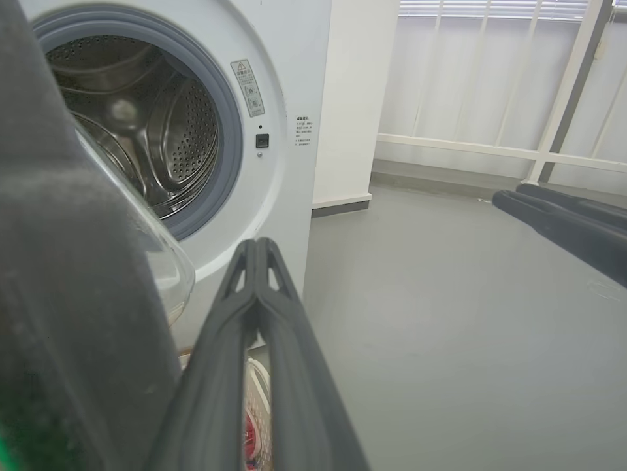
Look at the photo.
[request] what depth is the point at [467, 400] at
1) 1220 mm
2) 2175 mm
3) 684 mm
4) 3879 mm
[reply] 3)
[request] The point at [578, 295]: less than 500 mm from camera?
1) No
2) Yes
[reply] 1)
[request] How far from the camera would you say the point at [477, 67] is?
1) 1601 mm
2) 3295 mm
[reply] 1)
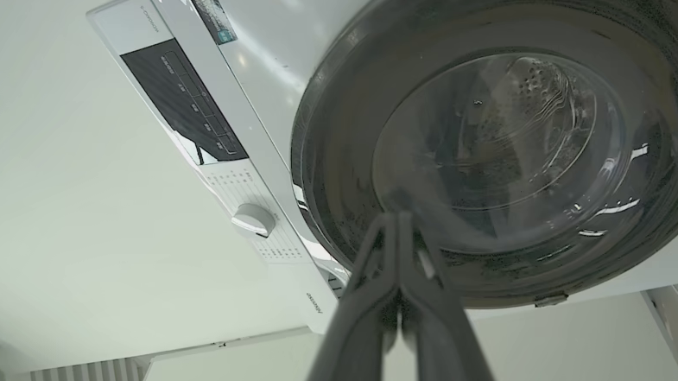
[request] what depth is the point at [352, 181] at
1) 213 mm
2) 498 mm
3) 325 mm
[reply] 2)
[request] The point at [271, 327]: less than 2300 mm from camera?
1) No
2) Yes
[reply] 2)
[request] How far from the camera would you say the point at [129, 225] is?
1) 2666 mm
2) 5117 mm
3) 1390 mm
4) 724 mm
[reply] 3)
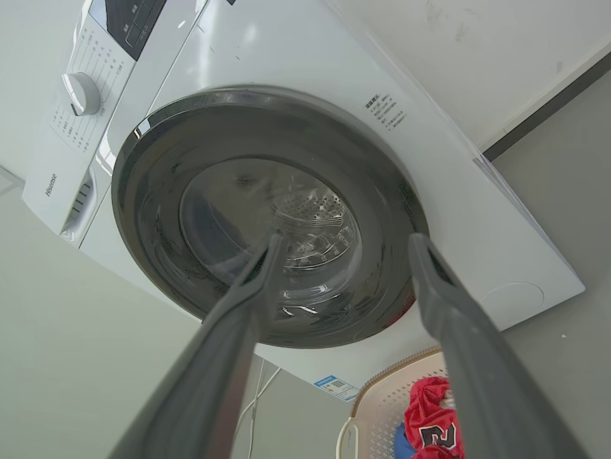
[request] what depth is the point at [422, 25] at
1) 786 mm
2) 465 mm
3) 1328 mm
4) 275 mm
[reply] 1)
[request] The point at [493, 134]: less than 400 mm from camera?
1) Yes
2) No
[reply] 2)
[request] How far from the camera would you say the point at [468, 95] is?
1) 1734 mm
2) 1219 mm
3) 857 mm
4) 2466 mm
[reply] 3)
